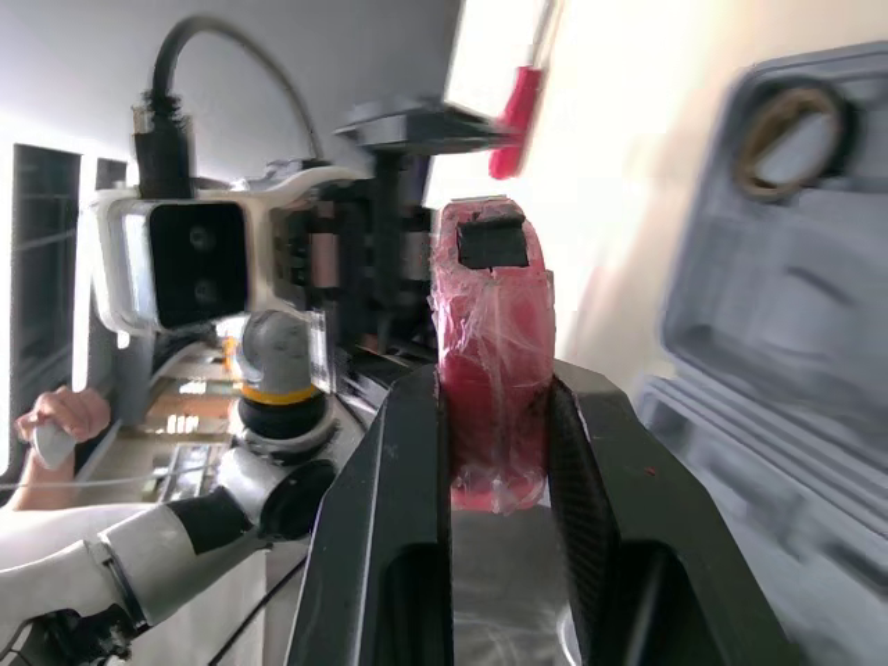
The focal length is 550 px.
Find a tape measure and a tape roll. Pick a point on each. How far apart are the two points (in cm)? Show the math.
Tape measure: at (493, 376), depth ≈ 8.3 cm
Tape roll: at (784, 139), depth ≈ 20.0 cm
Gap in the image plane ≈ 14.2 cm
Depth gap = 20.0 - 8.3 = 11.7 cm
Distance = √(gap in the image plane² + depth gap²) = √(14.2² + 11.7²) = 18.4 cm
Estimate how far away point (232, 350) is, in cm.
30.6
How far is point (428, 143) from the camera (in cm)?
16.2
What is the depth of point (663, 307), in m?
0.237
